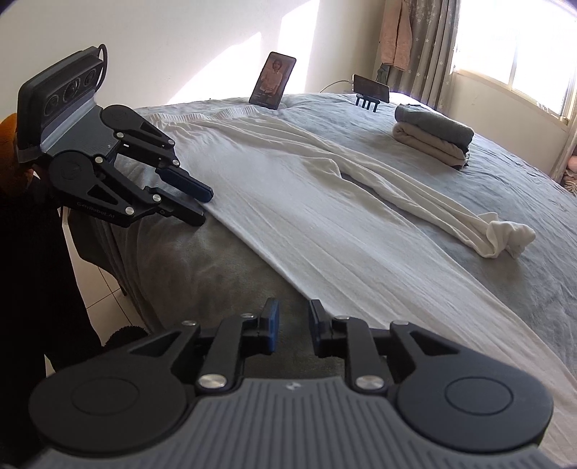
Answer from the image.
- Estimate how far from the lens the point at [157, 135] is. Reply in plain English.
- Relative to the camera, the point at [157, 135] sits at a depth of 232 mm.
- How long would a straight line from the point at [128, 148] to the point at [487, 149] be? Reply in plain English.
- The distance from the point at [128, 148] to the point at [487, 149] is 1265 mm.
- Estimate how far the point at [157, 135] lies from the point at [126, 123] in the physical scene. Reply in plain English.
- The distance of the point at [126, 123] from the point at [157, 135] is about 36 mm.
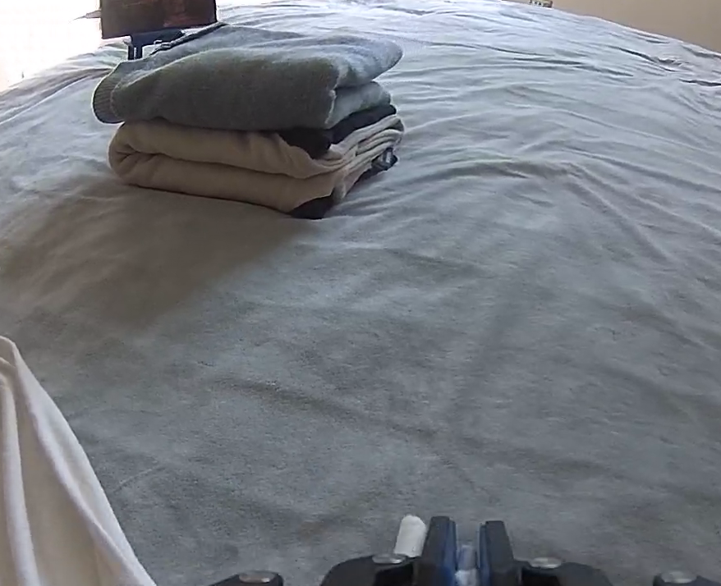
- Estimate how far from the lens the point at [185, 184] is. Reply in plain English.
- Relative to the camera, the point at [185, 184] sits at a depth of 438 mm.
- How long would a straight line from the point at [185, 184] to the point at [12, 529] be? Reply in plain English.
- The distance from the point at [185, 184] to the point at [12, 529] is 285 mm.
- Estimate how far the point at [547, 178] lies from the point at [408, 231] in the physical scene. Reply in plain English.
- The distance of the point at [408, 231] from the point at [547, 178] is about 149 mm.
